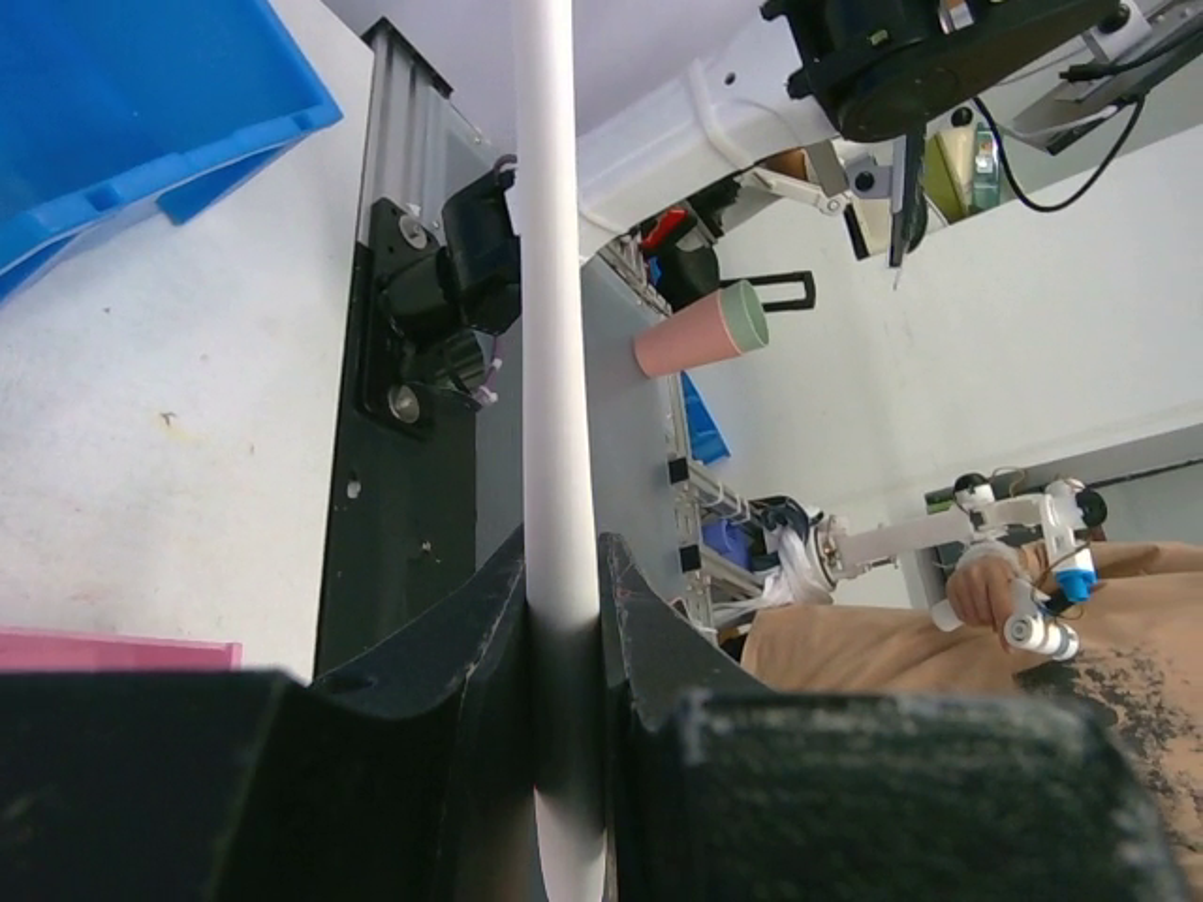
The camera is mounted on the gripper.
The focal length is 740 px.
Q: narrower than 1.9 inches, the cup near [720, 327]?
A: nope
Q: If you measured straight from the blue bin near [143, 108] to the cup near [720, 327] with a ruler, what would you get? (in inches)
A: 24.1 inches
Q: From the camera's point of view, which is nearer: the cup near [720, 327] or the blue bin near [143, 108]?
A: the blue bin
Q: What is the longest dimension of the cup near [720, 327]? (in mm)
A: 169 millimetres
